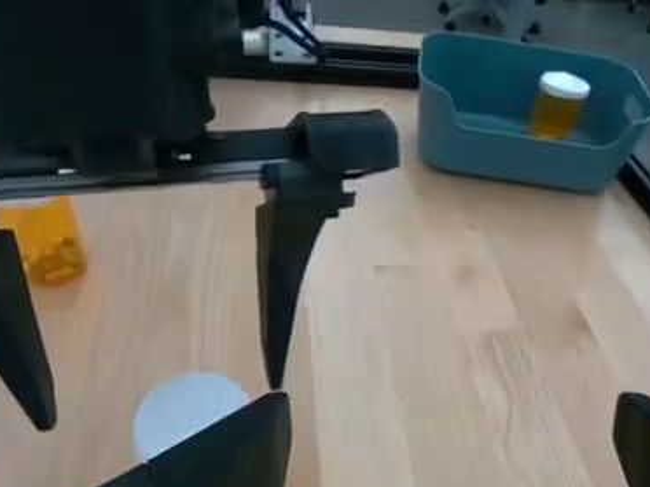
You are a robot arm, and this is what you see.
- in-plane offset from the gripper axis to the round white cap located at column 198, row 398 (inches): 3.5 to the left; 2.1 down
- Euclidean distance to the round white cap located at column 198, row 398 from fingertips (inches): 5.8
